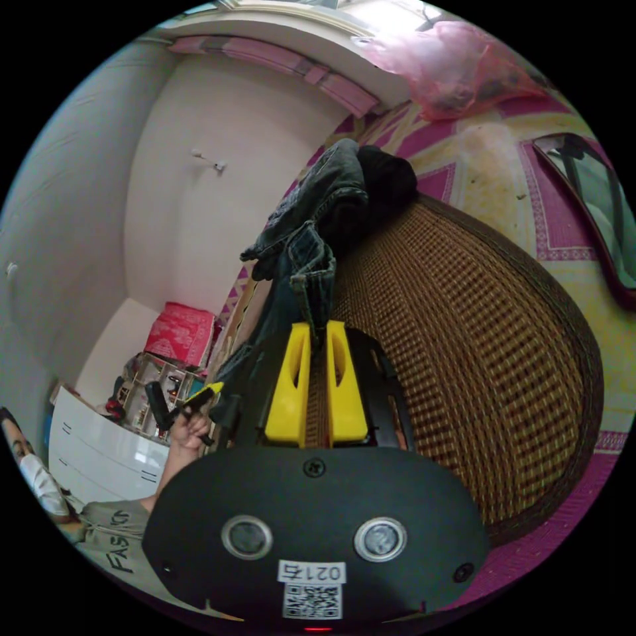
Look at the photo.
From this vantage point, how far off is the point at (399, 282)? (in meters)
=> 0.206 m
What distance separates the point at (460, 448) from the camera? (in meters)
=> 0.090 m
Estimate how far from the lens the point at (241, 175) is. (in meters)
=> 1.359 m
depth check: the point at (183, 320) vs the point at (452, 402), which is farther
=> the point at (183, 320)
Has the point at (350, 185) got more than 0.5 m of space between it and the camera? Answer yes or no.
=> no
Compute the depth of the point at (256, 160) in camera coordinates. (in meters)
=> 1.271 m
